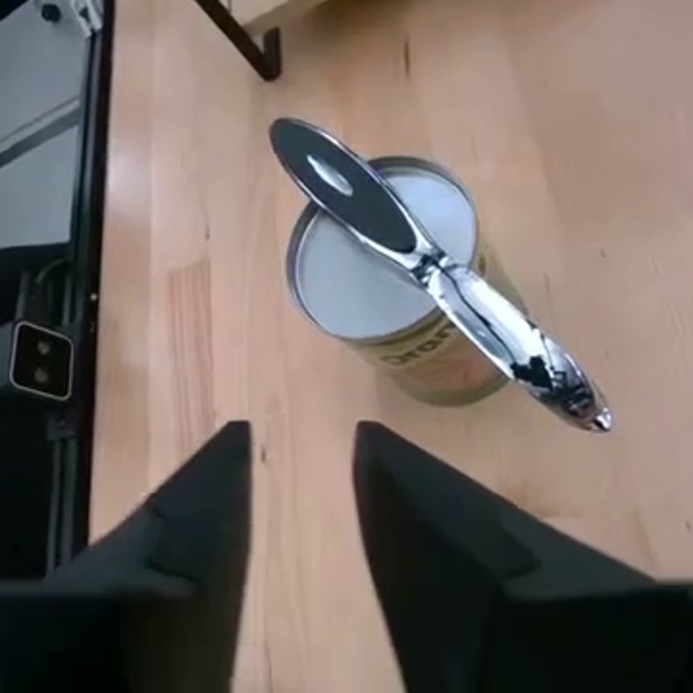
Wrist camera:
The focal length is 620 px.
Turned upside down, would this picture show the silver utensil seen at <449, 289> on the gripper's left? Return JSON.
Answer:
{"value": "yes"}
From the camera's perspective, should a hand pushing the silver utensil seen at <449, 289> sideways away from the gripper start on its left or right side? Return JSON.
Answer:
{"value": "left"}
